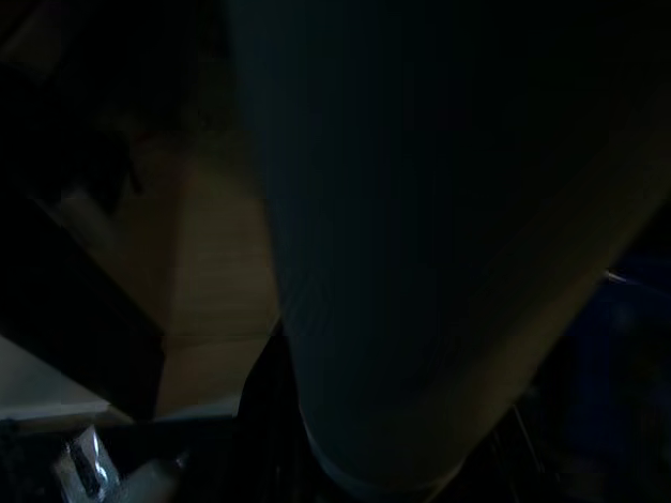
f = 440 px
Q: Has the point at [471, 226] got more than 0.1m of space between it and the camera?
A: no
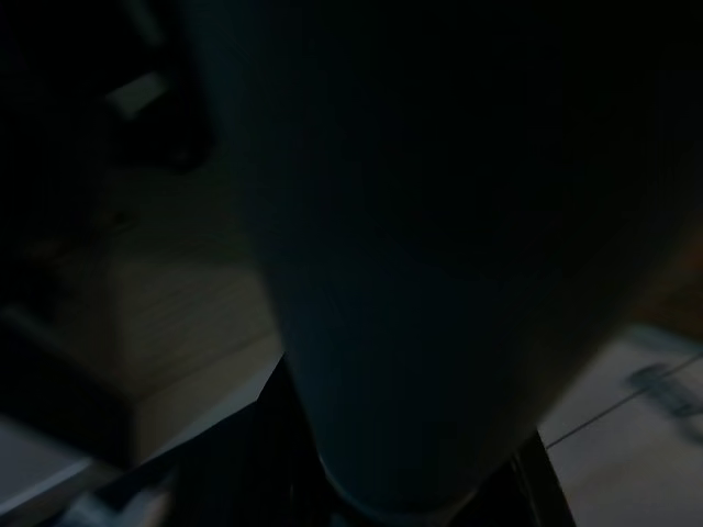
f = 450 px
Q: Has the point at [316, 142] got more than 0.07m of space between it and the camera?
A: no
